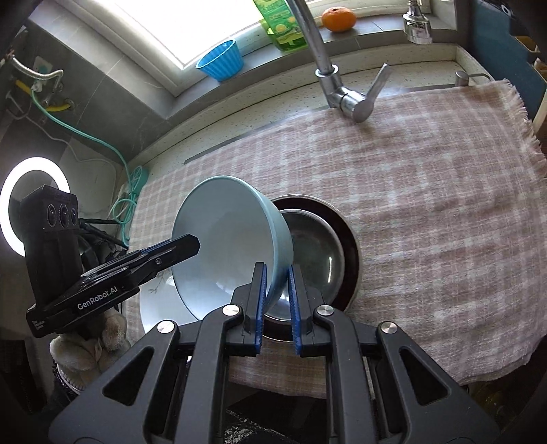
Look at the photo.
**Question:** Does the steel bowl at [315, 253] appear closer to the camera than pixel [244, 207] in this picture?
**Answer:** nope

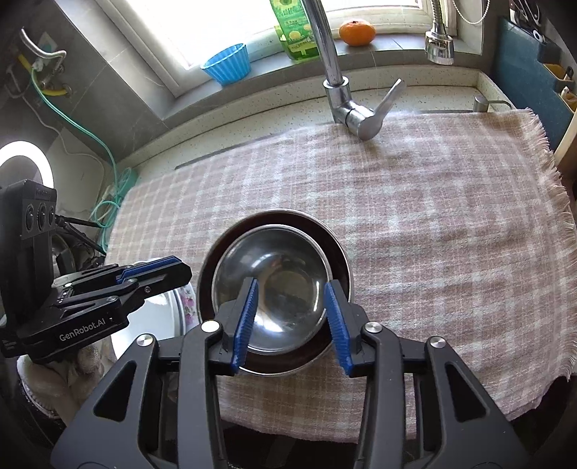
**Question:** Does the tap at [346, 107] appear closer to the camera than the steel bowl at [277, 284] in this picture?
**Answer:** nope

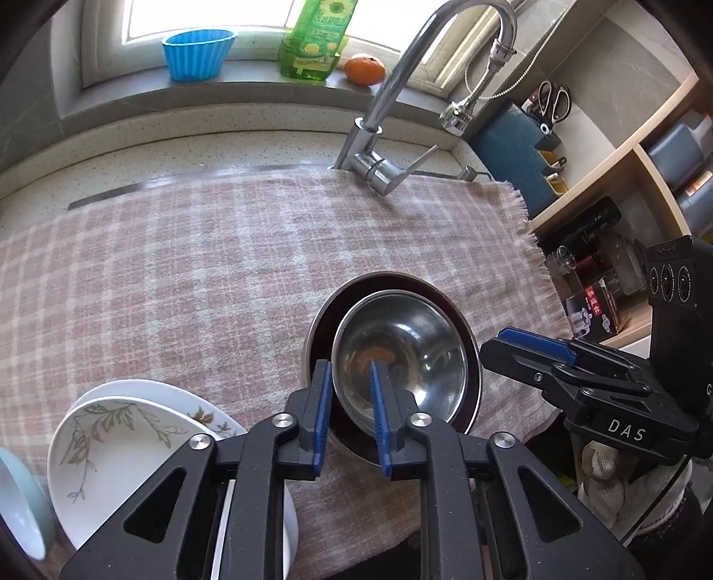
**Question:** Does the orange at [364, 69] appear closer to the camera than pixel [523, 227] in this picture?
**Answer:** yep

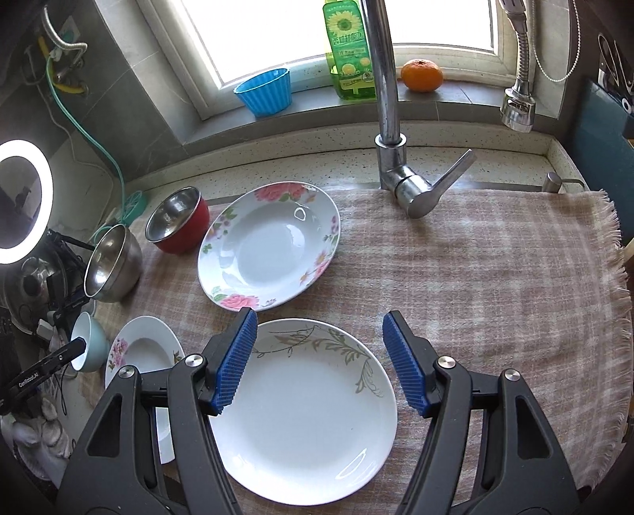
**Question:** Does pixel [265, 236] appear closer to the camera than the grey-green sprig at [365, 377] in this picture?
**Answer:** nope

